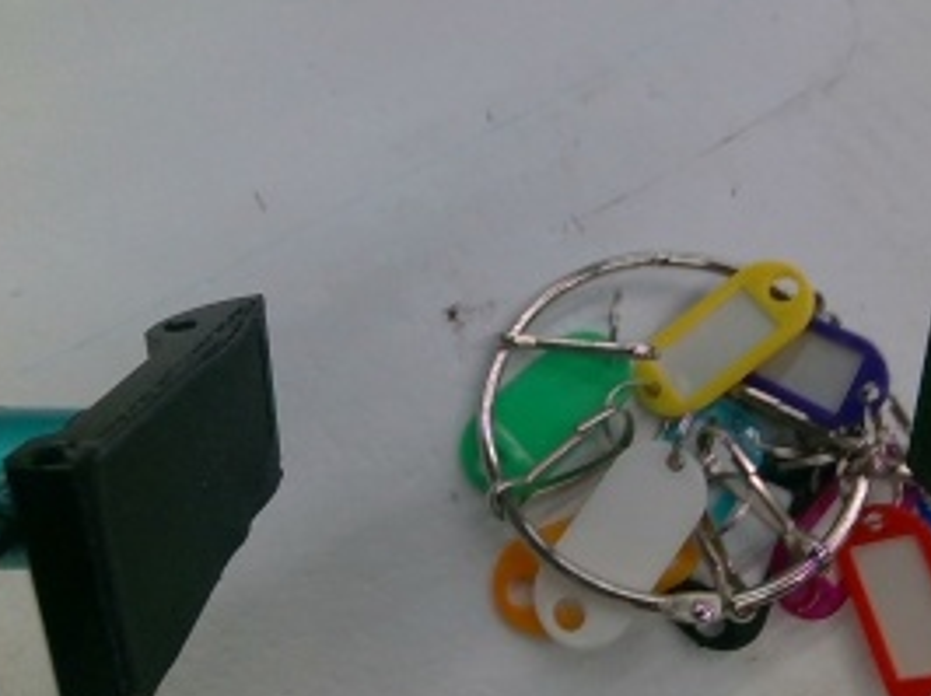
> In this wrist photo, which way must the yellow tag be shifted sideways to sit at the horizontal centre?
left
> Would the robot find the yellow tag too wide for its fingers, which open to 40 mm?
No
